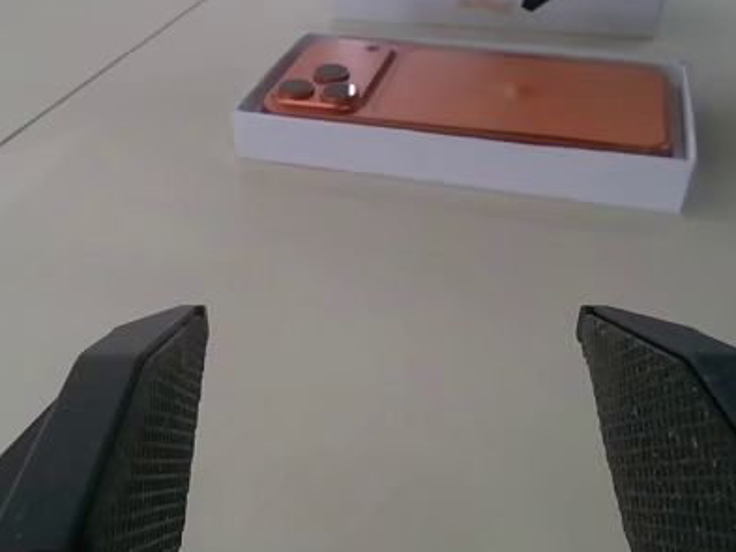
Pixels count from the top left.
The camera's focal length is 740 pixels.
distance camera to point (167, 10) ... 44.6 cm
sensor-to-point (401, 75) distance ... 31.7 cm
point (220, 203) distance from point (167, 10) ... 22.6 cm
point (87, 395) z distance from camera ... 7.1 cm
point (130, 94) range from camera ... 35.5 cm
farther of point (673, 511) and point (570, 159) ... Point (570, 159)
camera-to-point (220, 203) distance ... 27.9 cm
